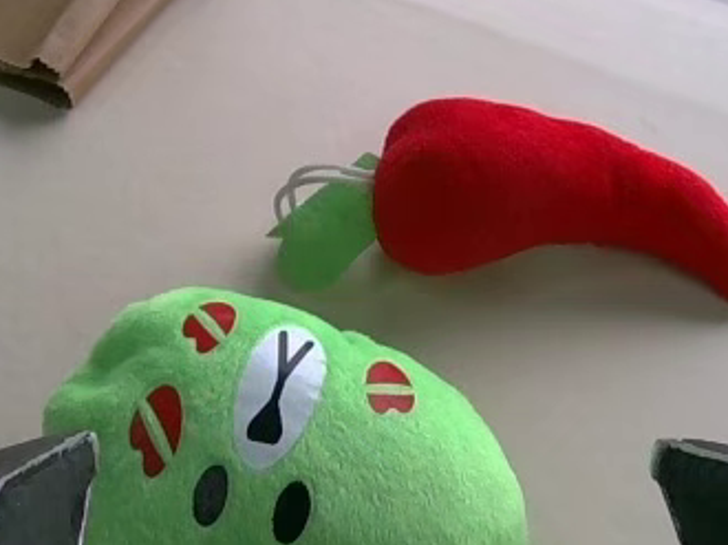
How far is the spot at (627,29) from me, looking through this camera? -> 304 millimetres
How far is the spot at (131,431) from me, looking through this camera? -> 151 millimetres
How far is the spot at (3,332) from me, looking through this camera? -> 213 millimetres
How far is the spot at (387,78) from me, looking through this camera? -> 279 millimetres
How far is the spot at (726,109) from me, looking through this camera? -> 282 millimetres
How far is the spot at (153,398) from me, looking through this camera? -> 153 millimetres
